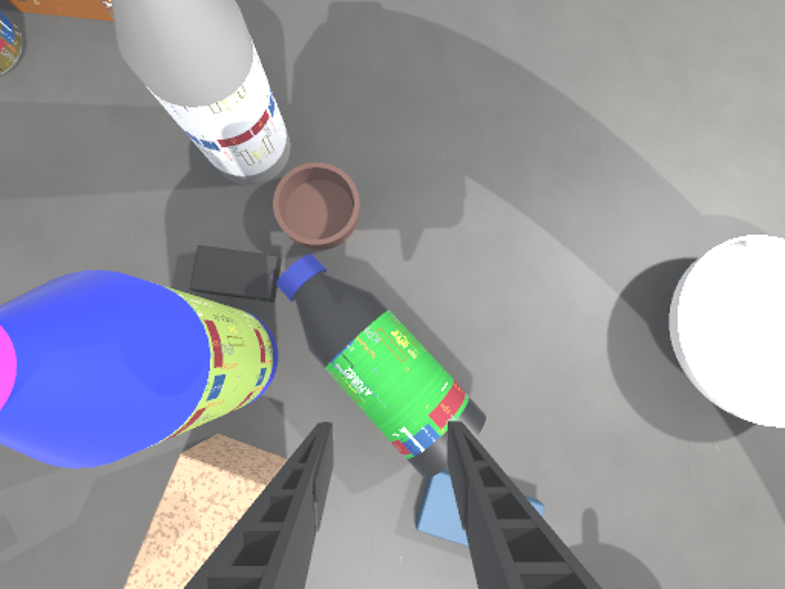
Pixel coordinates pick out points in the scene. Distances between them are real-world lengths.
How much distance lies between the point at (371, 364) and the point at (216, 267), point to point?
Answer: roughly 12.5 cm
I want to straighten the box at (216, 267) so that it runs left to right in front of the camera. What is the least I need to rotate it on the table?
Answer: roughly 7°
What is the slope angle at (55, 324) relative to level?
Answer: roughly 63°
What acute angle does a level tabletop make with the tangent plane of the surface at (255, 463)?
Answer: roughly 90°
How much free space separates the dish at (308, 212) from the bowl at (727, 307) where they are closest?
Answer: roughly 21.3 cm
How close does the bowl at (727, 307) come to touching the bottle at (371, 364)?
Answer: roughly 13.0 cm
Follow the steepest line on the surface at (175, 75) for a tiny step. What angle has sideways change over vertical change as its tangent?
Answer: roughly 26°
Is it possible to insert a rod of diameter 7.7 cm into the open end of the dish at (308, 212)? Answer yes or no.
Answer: no
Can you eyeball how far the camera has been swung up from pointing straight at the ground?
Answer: roughly 8°
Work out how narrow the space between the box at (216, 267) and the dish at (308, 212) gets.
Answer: roughly 1.5 cm
